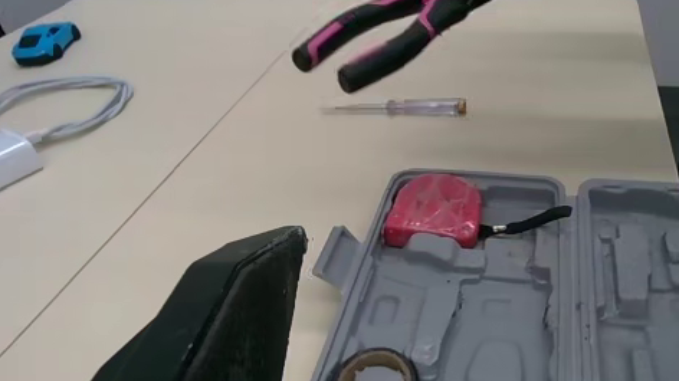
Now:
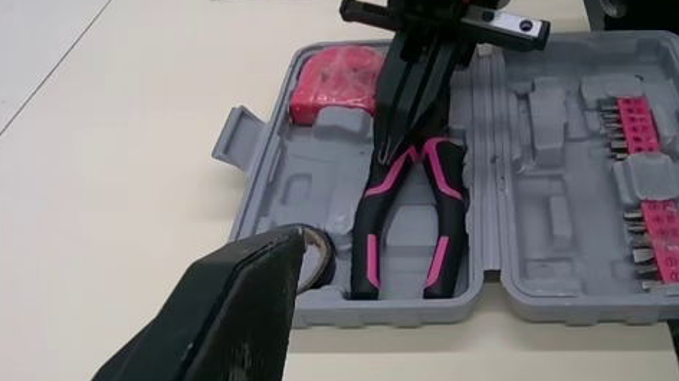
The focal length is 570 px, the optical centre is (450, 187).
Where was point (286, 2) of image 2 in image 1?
[390, 123]
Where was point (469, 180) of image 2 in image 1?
[554, 323]
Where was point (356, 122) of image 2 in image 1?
[445, 251]
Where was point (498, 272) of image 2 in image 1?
out of view
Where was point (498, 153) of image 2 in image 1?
[583, 299]
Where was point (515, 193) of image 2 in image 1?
[599, 342]
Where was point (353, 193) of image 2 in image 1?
[439, 322]
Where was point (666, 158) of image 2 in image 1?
out of view
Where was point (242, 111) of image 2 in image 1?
[342, 231]
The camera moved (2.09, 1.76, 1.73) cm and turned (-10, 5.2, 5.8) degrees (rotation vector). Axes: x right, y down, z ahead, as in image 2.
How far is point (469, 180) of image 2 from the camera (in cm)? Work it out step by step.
Match in image 1: (554, 323)
Lens distortion: small
With the camera's turn undone = (554, 323) rotated by (10, -5.2, -5.8) degrees = (507, 212)
Shift in x = 507 - 469 = 38 px
Pixels from centre = 507 - 450 = 57 px
Depth = (focal length × move right - pixels from centre × move ahead) / shift = (570 × 2.09 - 57 × 1.73) / 38 = (1191.3 - 98.61) / 38 = 1092.69 / 38 = 28.8 cm
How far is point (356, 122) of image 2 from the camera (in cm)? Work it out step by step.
Match in image 1: (445, 251)
Lens distortion: small
With the camera's turn undone = (445, 251) rotated by (10, -5.2, -5.8) degrees = (395, 154)
Shift in x = 395 - 356 = 39 px
Pixels from centre = 395 - 450 = -55 px
Depth = (focal length × move right - pixels from centre × move ahead) / shift = (570 × 2.09 - (-55) × 1.73) / 39 = (1191.3 - (-95.15)) / 39 = 1286.45 / 39 = 33.0 cm
